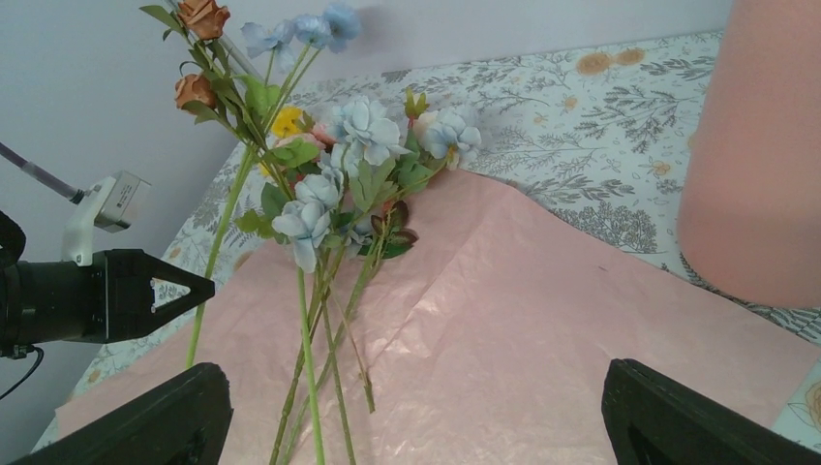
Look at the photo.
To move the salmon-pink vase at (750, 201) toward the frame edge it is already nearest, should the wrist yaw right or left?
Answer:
left
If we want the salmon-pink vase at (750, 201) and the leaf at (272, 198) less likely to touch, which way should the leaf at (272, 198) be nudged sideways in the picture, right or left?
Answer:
left
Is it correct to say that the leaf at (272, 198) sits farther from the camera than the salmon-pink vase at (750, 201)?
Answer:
yes
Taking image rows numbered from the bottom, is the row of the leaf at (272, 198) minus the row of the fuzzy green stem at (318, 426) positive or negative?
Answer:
positive
